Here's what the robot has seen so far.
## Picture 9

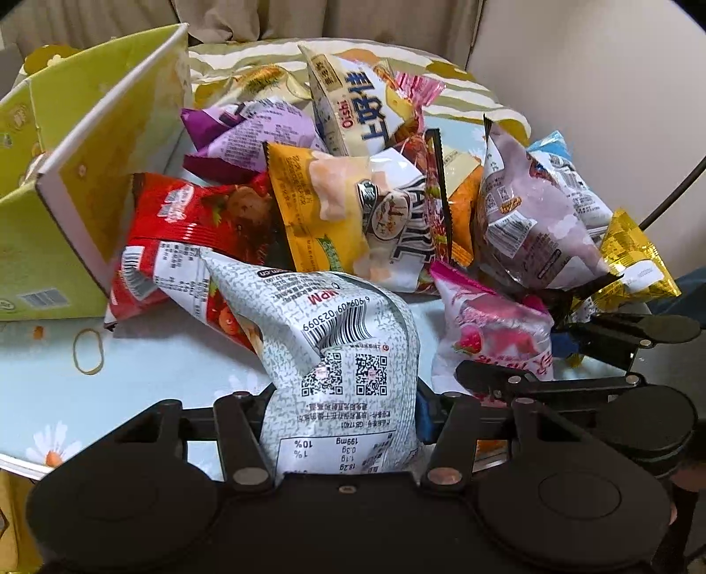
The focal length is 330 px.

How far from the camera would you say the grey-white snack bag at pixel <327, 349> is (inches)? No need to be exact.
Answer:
Around 4 in
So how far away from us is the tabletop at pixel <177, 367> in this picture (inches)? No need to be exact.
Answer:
Around 7 in
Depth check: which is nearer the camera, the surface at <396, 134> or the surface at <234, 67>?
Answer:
The surface at <396, 134>
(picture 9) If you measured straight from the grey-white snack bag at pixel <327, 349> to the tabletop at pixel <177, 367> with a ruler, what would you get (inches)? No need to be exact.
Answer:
Around 5 in
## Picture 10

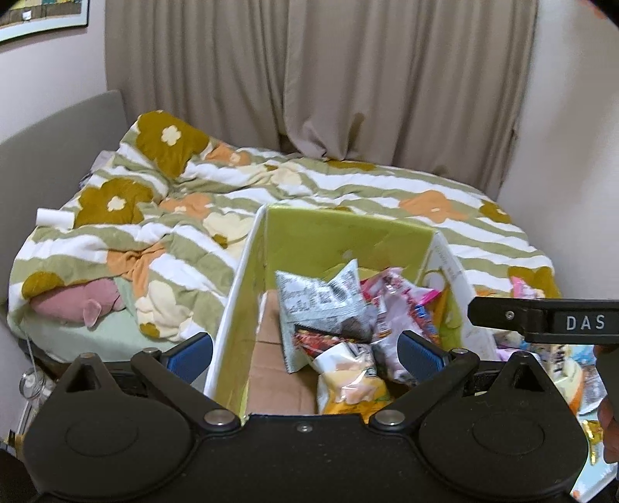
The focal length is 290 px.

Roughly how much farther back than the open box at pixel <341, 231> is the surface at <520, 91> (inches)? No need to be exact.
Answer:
Around 22 in
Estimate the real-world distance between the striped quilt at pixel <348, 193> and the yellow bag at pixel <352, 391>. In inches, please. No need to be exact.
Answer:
Around 36 in
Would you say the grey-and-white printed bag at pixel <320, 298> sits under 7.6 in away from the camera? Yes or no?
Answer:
No
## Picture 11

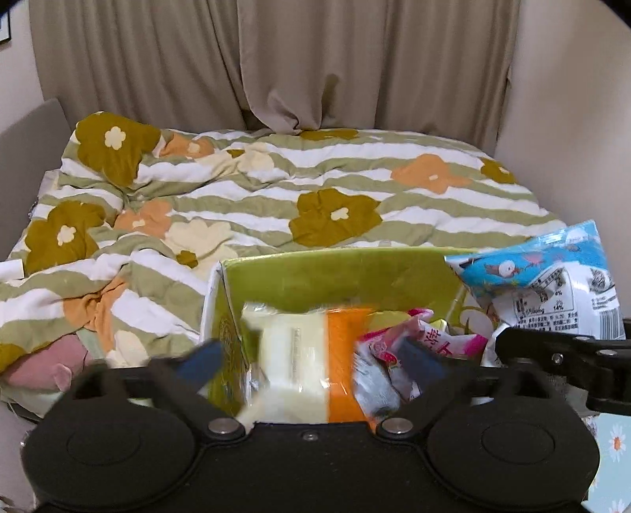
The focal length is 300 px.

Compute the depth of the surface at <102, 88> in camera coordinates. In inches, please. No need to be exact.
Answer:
Around 32 in
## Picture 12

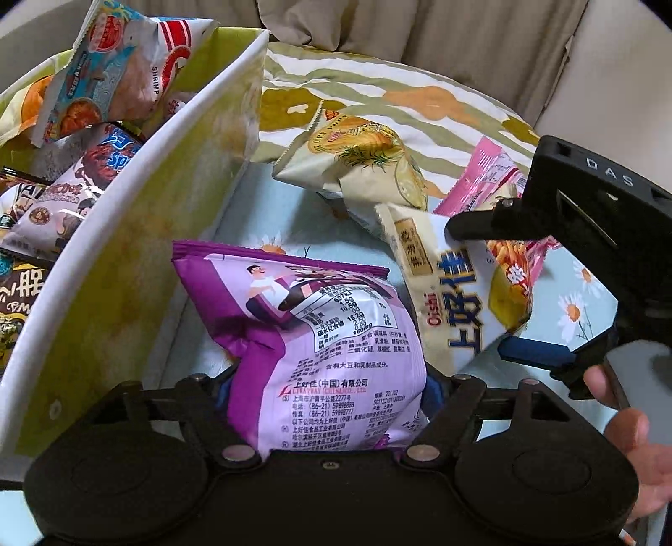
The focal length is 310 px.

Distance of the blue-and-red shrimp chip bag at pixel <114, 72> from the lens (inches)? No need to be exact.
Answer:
Around 5 in
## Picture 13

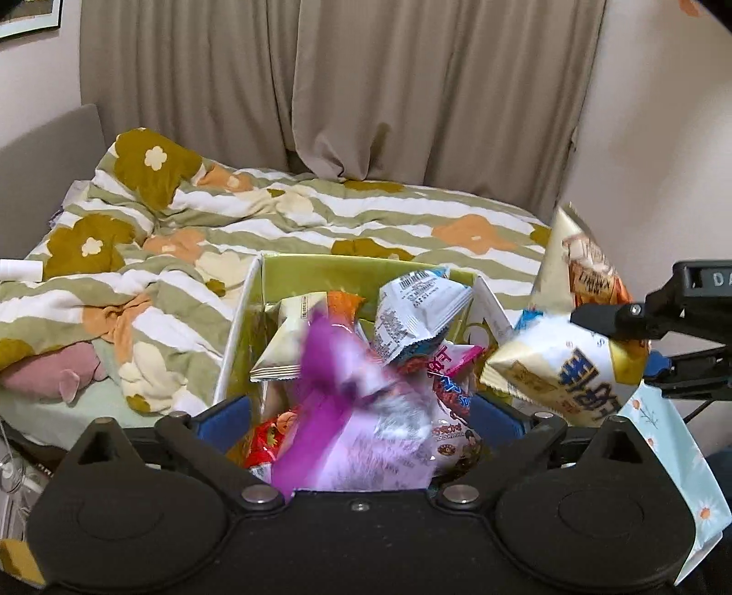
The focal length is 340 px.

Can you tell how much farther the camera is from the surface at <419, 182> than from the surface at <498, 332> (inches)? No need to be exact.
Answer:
Around 41 in
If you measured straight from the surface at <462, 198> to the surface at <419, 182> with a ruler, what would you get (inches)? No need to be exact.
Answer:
Around 8 in
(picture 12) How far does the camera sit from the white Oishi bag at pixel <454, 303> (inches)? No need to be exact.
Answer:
Around 6 in
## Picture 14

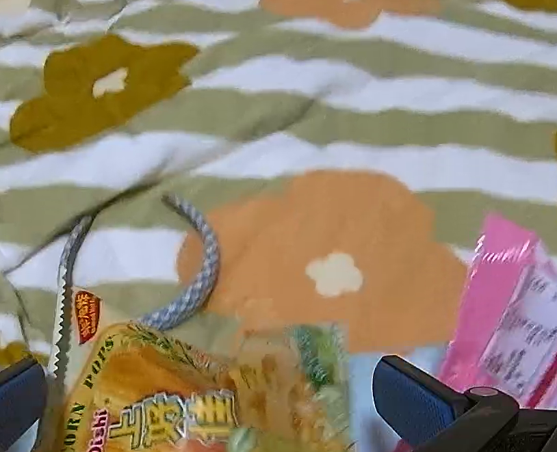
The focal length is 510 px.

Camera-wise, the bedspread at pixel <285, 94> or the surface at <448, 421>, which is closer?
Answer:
The surface at <448, 421>
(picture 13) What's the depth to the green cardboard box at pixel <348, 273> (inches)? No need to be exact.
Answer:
Around 14 in
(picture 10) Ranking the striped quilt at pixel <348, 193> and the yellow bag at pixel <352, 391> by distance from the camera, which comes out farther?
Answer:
The striped quilt
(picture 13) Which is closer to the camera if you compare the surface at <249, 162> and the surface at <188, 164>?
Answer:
The surface at <188, 164>
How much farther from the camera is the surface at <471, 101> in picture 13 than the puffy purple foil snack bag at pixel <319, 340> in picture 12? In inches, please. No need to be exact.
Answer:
40 in
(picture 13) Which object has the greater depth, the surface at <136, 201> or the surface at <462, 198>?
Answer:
The surface at <462, 198>
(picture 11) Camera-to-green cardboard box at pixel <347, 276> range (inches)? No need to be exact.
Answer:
Around 10 in
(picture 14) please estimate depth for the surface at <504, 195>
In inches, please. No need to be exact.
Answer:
Around 20 in
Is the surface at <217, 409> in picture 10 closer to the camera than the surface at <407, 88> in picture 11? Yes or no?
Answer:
Yes
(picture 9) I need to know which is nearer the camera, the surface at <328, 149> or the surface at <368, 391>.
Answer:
The surface at <368, 391>
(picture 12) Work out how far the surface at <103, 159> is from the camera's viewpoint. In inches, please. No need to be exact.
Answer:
Around 5 in
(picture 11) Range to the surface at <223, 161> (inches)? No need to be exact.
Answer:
Around 33 in
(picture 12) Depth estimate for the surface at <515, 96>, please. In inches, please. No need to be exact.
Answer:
Around 39 in
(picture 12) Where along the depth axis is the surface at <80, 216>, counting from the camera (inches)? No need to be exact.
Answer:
Around 4 in
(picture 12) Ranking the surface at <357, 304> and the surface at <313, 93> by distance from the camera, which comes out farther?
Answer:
The surface at <313, 93>
